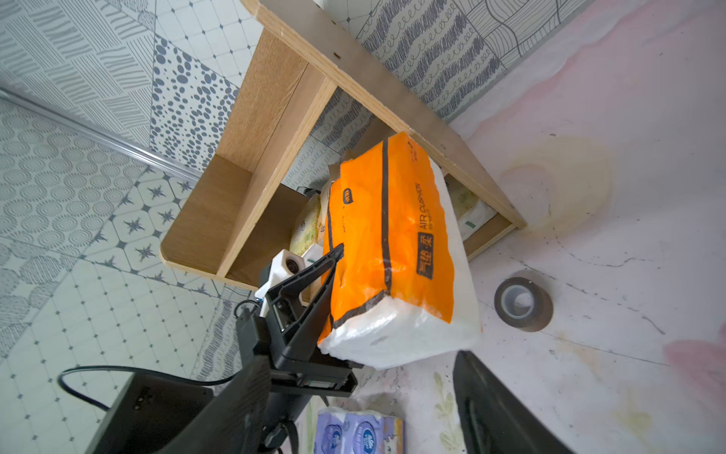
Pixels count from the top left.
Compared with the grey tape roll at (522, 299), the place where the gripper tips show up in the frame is lower.
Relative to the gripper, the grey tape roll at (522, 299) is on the right.
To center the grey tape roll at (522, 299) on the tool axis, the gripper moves 19.5 centimeters right and 12.6 centimeters down.
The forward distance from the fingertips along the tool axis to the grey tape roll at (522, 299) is 17.3 centimeters.
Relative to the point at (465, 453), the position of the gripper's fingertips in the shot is higher.
